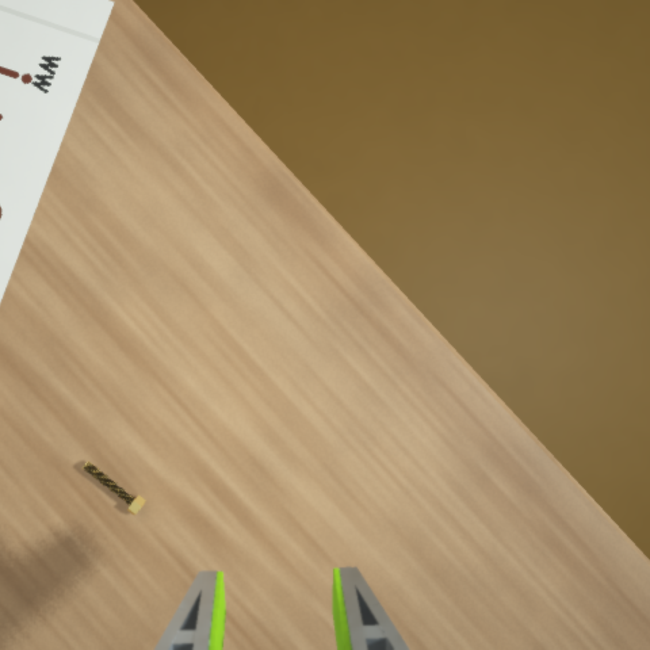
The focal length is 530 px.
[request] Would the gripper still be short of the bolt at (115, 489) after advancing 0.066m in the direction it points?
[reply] nope
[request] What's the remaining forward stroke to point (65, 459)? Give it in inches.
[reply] 2.3in
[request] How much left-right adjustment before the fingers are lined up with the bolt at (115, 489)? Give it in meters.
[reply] left 0.046m
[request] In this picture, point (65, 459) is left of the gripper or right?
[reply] left
